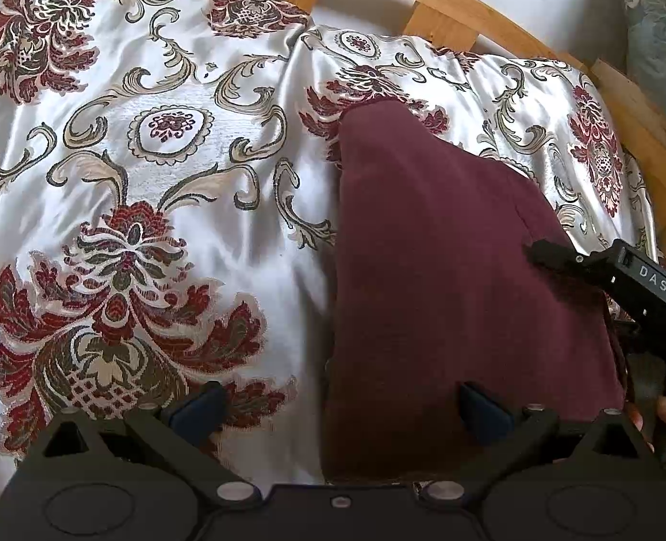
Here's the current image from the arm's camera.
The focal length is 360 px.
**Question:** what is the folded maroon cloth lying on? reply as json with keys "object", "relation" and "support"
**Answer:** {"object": "folded maroon cloth", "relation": "on", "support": "shiny floral bedspread"}

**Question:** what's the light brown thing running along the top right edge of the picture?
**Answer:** it's part of a wooden frame, probably the bed's.

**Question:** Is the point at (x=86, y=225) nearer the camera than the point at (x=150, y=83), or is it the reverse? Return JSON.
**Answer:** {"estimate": "point at (x=86, y=225)"}

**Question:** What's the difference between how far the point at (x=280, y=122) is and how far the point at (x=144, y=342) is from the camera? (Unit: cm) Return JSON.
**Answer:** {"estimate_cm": 11.7}

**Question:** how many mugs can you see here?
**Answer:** none, there aren't any mugs

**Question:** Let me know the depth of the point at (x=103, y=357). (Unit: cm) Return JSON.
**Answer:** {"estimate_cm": 13.3}

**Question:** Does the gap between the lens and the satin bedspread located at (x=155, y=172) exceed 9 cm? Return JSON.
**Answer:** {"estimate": true}

